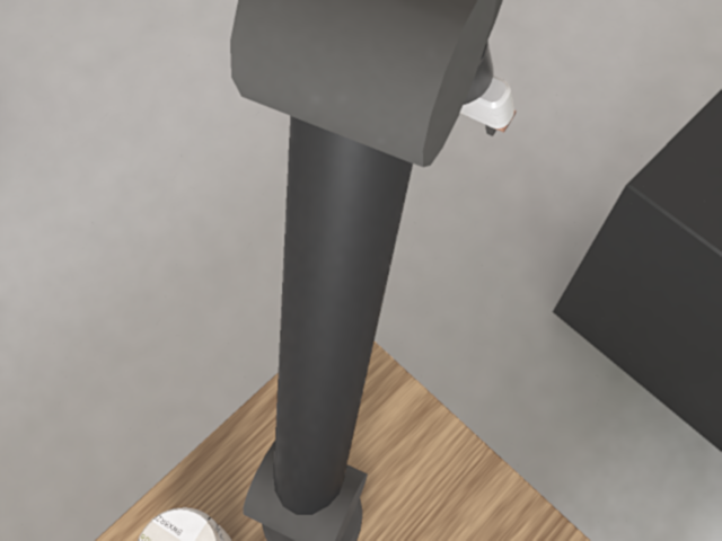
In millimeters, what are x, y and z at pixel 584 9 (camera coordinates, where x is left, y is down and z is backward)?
(-607, -708, -2138)

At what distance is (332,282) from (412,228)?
4.636ft

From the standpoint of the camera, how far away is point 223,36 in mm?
2084

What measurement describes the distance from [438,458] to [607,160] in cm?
124.3

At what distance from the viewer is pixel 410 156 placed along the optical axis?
33.4 cm

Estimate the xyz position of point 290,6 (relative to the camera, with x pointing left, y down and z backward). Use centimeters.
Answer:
(2.8, -10.4, -31.1)

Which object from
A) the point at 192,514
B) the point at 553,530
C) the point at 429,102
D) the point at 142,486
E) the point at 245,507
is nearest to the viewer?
the point at 429,102

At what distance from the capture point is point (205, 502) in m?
0.874

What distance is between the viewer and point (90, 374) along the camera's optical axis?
5.475ft

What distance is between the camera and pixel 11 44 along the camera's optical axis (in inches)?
81.28

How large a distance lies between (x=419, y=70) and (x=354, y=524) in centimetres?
63.3

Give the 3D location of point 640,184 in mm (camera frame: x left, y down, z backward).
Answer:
(-449, -139, -1269)

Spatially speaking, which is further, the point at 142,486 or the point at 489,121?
the point at 142,486

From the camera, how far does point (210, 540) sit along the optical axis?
29.63 inches

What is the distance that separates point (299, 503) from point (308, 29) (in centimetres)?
47.1

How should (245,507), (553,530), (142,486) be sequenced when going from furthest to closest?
(142,486)
(553,530)
(245,507)

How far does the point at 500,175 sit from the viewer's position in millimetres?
1900

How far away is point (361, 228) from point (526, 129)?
1.652m

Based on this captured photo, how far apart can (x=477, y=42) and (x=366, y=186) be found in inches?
3.23

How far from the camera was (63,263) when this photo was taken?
1784mm

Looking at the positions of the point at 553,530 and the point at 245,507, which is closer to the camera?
the point at 245,507

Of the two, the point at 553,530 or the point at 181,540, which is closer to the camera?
the point at 181,540

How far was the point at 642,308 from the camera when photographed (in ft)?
4.822
